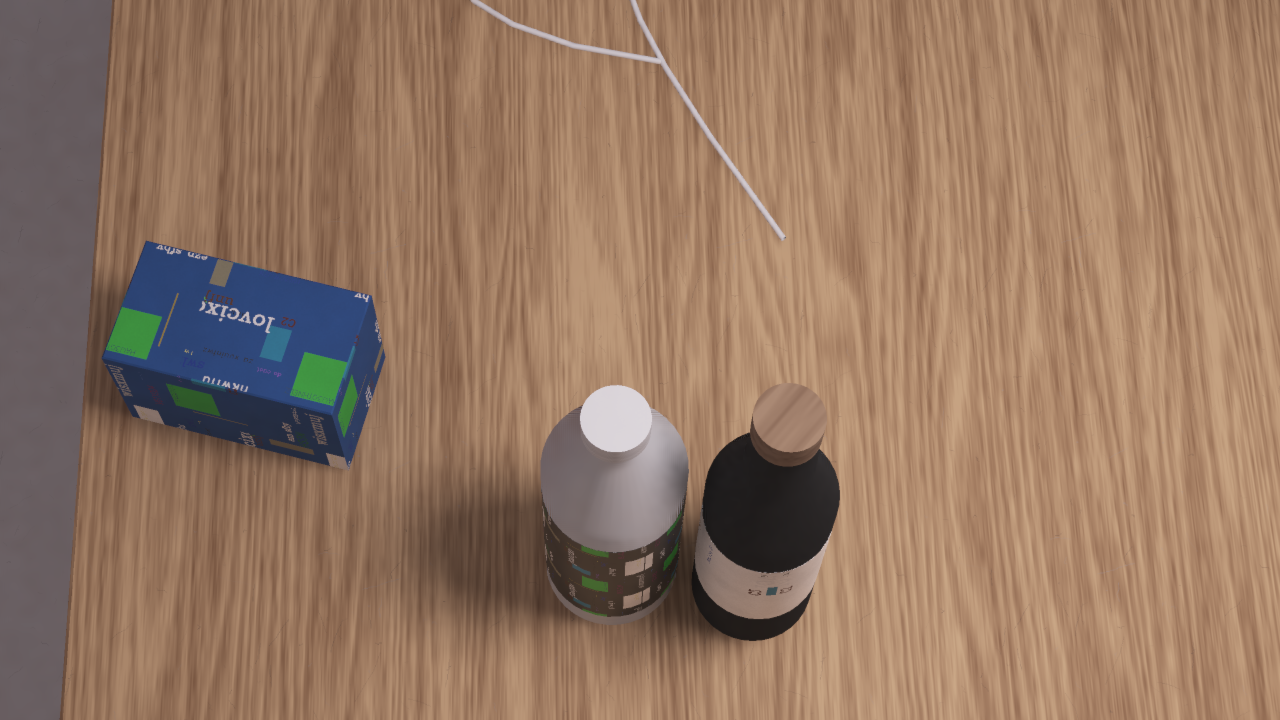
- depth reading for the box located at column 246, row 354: 106.0 cm
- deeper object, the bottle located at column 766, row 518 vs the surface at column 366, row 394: The surface at column 366, row 394
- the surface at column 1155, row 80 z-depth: 122.0 cm
